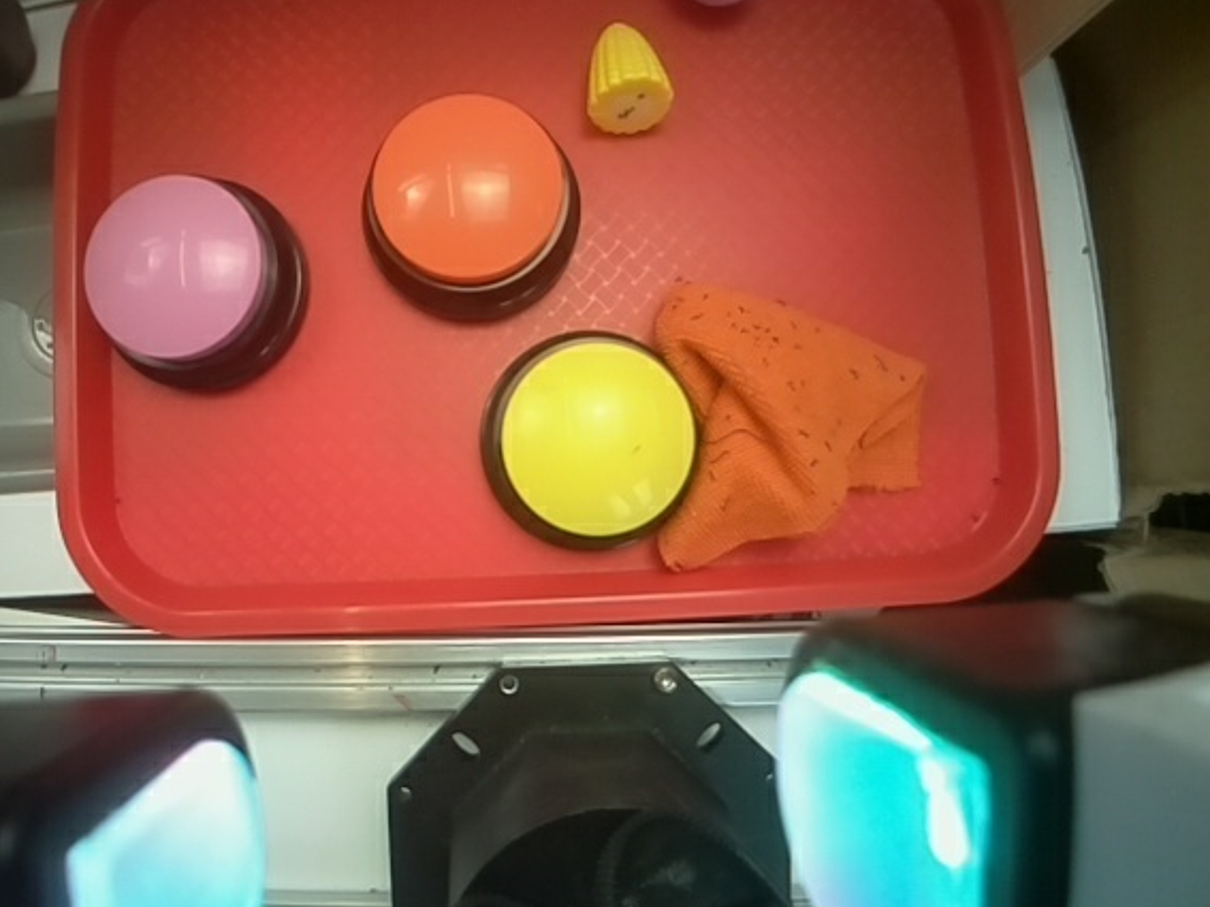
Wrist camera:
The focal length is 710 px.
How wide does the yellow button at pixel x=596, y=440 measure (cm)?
~8.1 centimetres
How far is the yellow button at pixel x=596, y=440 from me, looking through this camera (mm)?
~257 millimetres
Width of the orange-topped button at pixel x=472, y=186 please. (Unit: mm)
~74 millimetres
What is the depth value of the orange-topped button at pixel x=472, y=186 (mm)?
~259 millimetres
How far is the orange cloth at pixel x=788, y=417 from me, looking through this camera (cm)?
~25.2 centimetres
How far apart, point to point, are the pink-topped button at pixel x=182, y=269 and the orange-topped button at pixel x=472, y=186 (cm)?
~11.4 centimetres
